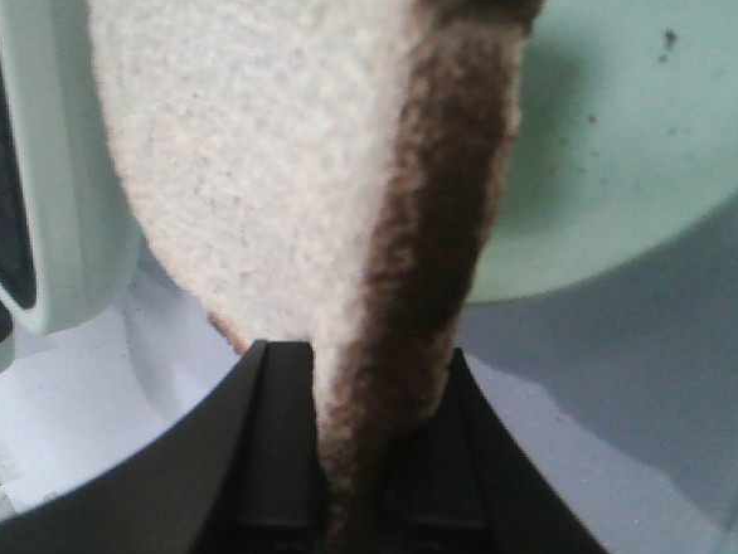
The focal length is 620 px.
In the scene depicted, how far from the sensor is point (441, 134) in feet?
0.206

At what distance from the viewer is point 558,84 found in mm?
111

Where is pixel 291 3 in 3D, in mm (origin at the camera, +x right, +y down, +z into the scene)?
(-12, -41, 91)

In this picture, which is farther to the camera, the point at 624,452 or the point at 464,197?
the point at 624,452

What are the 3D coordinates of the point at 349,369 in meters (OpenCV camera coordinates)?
(-0.002, 0.012, 0.078)

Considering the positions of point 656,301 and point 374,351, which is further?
point 656,301

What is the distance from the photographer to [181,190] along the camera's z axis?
0.144 meters

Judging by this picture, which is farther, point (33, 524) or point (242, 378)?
point (242, 378)

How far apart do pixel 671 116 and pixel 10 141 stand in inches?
6.99

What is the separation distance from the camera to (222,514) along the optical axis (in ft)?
0.237

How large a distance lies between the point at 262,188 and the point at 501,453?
64 mm

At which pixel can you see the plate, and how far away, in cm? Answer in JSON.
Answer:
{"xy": [635, 127], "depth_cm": 10.3}

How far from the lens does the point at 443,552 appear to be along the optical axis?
0.075m

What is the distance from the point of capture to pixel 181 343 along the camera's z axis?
0.855 feet

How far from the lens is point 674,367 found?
4.64 inches

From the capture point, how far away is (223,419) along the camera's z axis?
0.085 meters

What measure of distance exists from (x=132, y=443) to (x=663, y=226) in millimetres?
298

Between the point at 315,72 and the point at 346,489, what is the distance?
0.198 feet
